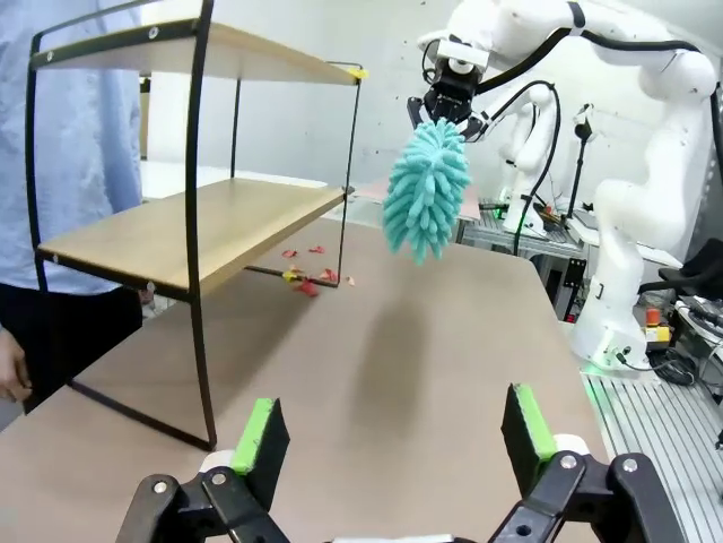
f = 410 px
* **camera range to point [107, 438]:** 311 mm.
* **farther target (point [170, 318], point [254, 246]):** Point [170, 318].
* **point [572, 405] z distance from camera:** 452 mm.
